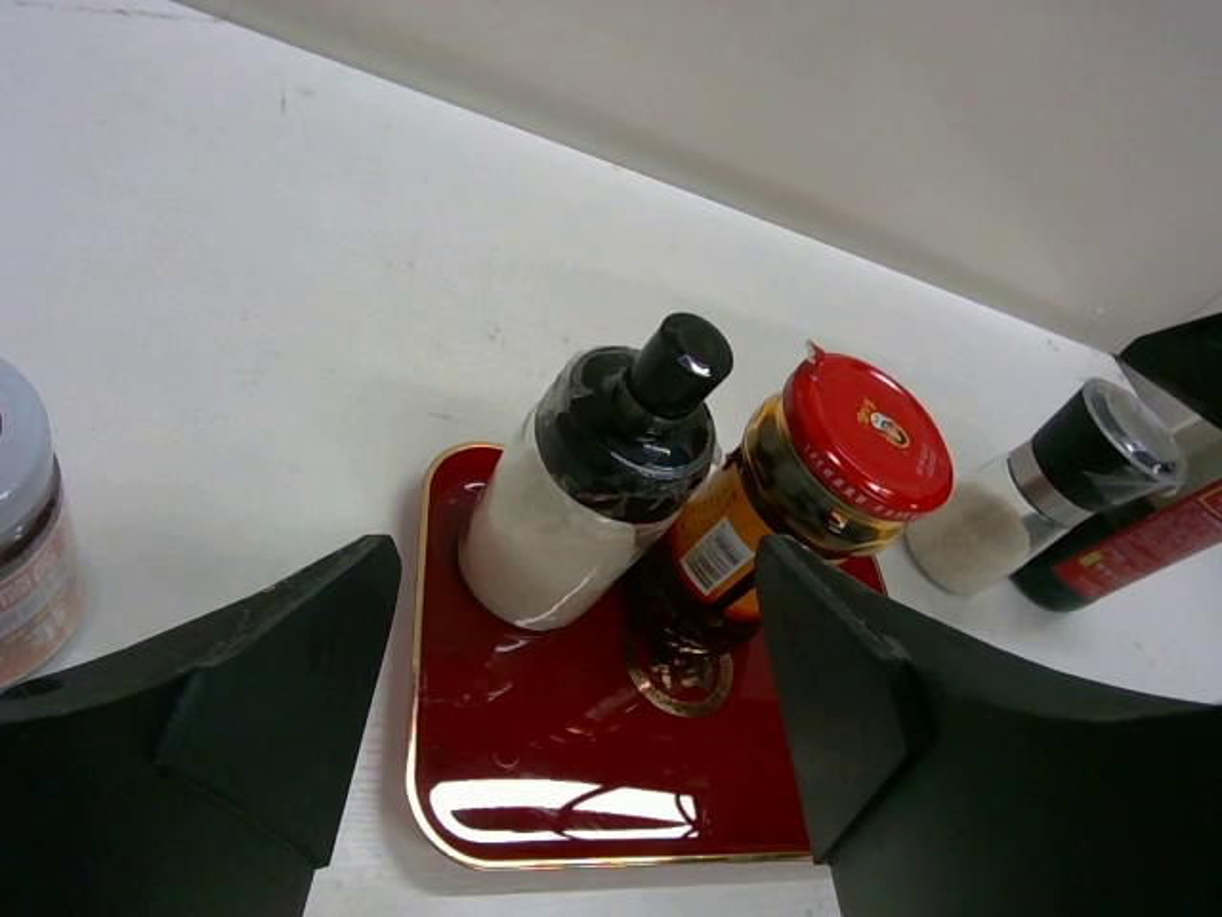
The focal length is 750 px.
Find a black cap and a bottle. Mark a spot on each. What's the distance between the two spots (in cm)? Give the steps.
Black cap: at (684, 362), depth ~ 21.0 cm
Bottle: at (608, 457), depth ~ 22.7 cm
Offset across the image ~ 3.4 cm
Depth offset = 22.7 - 21.0 = 1.7 cm
Total distance = sqrt(offset across the image**2 + depth offset**2) = sqrt(3.4**2 + 1.7**2) = 3.8 cm
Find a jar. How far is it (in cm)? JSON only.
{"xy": [41, 583], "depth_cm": 19.8}
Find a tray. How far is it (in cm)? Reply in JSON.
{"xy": [545, 763], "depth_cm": 27.8}
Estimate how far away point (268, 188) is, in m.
0.386
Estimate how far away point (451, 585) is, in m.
0.299
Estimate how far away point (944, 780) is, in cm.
6.9
